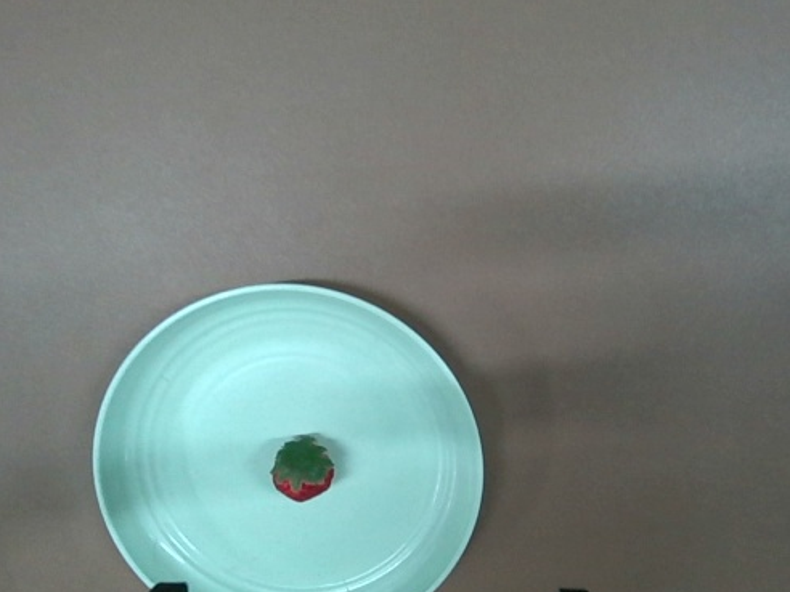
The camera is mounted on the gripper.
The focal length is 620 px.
### In image coordinates, must the small red strawberry at (302, 470) move up or down to reach the pale mint-green plate at (256, 366)?
up

### If the fingers spread to 2 centimeters, is the small red strawberry at (302, 470) narrow enough for them? (yes/no)
no

### which way would the pale mint-green plate at (256, 366) have to go, left or right, to be in the middle of the frame horizontally?
right

